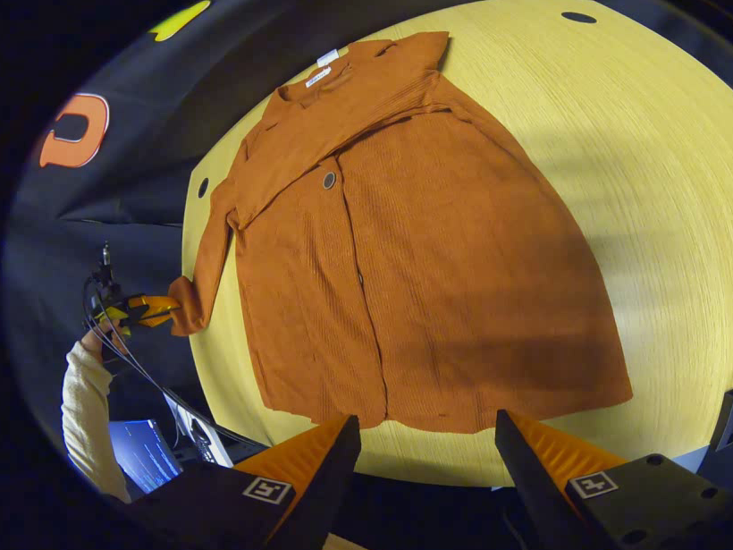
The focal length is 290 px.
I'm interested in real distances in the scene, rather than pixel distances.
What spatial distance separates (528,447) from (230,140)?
2.570ft

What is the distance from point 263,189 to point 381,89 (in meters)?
0.229

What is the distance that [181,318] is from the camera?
21.57 inches

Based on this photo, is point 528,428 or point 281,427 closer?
point 528,428

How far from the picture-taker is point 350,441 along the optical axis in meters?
0.121

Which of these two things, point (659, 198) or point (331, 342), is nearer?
point (659, 198)

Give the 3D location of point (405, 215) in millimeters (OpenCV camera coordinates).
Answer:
(35, -63, 264)

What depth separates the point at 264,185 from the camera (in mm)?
401

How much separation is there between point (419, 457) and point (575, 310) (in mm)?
231

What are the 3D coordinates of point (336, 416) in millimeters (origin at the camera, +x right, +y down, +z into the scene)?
(-42, 181, 295)

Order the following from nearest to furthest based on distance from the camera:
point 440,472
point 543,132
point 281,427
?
point 543,132
point 440,472
point 281,427

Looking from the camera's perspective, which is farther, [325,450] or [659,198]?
[659,198]

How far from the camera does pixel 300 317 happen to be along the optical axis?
0.338 m

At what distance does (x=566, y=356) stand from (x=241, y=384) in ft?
1.646

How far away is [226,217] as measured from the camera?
478mm

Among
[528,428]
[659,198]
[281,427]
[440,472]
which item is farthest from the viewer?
[281,427]

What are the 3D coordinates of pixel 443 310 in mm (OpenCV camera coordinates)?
(64, 34, 233)

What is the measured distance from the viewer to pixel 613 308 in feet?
0.511

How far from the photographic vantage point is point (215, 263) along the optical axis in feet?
1.638

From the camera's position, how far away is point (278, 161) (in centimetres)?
38.7

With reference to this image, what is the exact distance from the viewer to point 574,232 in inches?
6.88

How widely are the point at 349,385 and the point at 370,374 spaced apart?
0.034m

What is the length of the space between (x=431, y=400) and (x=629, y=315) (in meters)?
0.190
